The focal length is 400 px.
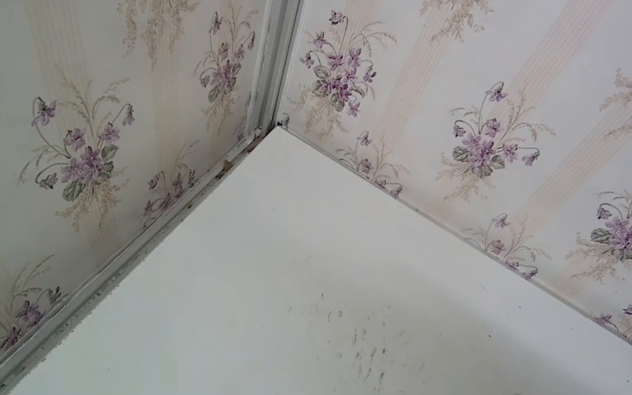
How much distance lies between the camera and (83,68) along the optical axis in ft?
1.056

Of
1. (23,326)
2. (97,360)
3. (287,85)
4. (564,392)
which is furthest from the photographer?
(287,85)

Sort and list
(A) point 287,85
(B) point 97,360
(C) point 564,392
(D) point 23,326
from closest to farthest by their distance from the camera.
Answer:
1. (B) point 97,360
2. (D) point 23,326
3. (C) point 564,392
4. (A) point 287,85

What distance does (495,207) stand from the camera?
1.961ft

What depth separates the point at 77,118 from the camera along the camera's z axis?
1.125ft

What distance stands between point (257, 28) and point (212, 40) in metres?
0.093

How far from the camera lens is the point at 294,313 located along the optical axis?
464 mm

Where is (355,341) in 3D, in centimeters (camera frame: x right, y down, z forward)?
(4.5, 15.7, 46.5)

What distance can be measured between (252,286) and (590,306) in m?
0.509

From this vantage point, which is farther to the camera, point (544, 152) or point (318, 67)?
point (318, 67)

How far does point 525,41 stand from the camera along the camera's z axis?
0.470 metres

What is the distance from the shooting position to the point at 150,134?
0.446 metres

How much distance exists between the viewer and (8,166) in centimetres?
30.4

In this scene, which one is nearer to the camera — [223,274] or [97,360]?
[97,360]

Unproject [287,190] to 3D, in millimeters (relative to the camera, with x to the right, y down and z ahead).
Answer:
(-43, -9, 578)

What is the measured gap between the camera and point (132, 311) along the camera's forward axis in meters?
0.414

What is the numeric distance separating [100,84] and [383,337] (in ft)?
1.272

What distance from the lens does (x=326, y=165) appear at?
631 mm

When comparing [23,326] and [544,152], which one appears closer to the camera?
[23,326]

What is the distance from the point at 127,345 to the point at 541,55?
1.767 ft

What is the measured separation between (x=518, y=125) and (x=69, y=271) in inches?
22.18

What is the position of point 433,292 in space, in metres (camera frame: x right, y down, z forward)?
(0.156, 0.120, 0.539)

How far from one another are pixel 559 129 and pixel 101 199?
0.542m
